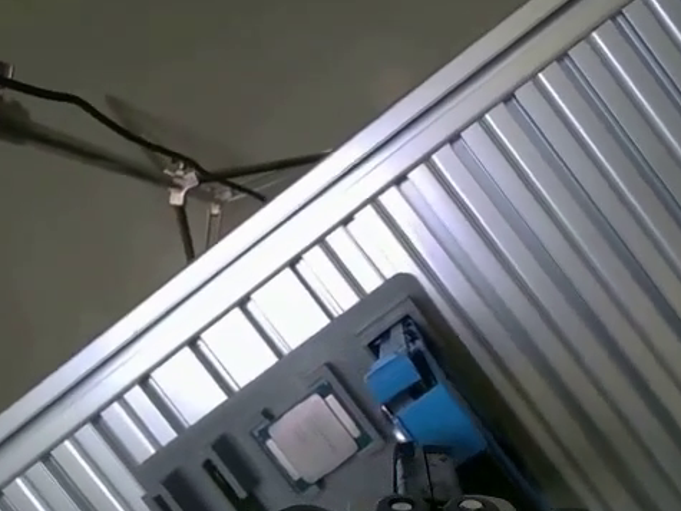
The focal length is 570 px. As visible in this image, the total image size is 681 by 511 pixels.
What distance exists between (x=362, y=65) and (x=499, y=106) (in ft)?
2.729

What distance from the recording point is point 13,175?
1.181m

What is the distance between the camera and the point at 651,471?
1.054ft

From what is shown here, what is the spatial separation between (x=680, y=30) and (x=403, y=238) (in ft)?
0.676

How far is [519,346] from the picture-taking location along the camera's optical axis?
331 mm

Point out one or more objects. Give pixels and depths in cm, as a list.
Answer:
- disk [422, 398]: 18.2 cm
- chip [314, 435]: 31.7 cm

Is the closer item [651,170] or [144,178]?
[651,170]

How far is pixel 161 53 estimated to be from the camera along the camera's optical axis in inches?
45.73

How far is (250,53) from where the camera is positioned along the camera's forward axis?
3.753 ft

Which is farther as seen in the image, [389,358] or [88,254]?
[88,254]

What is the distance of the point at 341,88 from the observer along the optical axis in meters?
1.122

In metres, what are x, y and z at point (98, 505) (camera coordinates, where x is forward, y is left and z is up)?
(0.348, 0.150, -0.155)

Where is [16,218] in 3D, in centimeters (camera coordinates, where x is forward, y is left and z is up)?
(117.7, 64.5, 7.1)

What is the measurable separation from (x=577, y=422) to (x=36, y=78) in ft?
4.038

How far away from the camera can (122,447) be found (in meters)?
0.348

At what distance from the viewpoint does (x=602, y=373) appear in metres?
0.326

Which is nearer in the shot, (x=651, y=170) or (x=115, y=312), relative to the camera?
(x=651, y=170)

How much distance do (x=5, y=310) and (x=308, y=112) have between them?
2.380 feet
